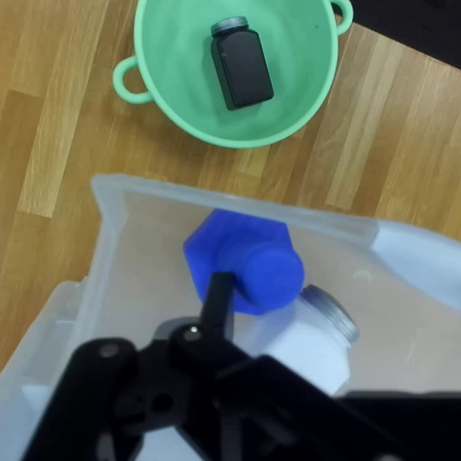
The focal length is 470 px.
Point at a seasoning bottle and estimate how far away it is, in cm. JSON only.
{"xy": [308, 349], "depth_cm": 18.0}
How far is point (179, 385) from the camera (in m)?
0.113
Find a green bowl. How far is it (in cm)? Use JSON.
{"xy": [305, 63], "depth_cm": 41.0}
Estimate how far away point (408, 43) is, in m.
1.284
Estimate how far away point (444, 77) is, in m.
0.466
